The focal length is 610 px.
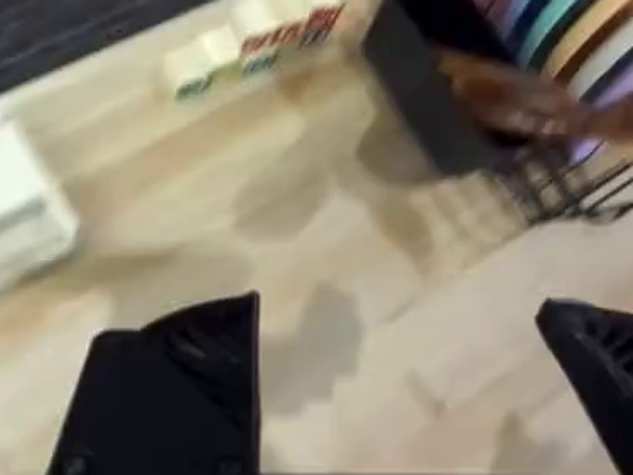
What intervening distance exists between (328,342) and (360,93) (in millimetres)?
222

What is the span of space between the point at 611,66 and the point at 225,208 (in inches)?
12.08

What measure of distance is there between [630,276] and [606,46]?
22.5 cm

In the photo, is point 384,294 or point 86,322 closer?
point 86,322

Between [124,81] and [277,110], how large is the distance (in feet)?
0.429

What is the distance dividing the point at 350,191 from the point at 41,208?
0.251 metres

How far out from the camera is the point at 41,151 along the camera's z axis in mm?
473

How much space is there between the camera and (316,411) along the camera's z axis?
0.492 metres

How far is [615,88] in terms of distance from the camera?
1.580ft

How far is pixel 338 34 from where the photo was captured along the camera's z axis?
564 mm

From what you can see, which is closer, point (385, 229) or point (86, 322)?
point (86, 322)

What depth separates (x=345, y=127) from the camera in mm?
547

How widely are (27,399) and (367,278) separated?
28.4 cm

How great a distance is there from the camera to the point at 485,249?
559 millimetres

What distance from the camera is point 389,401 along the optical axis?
0.509m

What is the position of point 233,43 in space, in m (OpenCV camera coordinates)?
(-0.067, -0.156, 0.498)

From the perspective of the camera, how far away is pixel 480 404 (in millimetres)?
530

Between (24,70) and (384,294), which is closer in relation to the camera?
(384,294)

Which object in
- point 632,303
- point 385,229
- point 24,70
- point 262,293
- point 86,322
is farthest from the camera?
point 24,70

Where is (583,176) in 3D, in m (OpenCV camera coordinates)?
(0.248, -0.056, 0.601)

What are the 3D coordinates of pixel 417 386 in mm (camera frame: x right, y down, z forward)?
(84, 124, 518)

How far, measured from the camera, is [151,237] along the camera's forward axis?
19.01 inches

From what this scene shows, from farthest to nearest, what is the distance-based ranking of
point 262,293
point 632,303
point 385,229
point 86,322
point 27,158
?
point 632,303 → point 385,229 → point 262,293 → point 86,322 → point 27,158
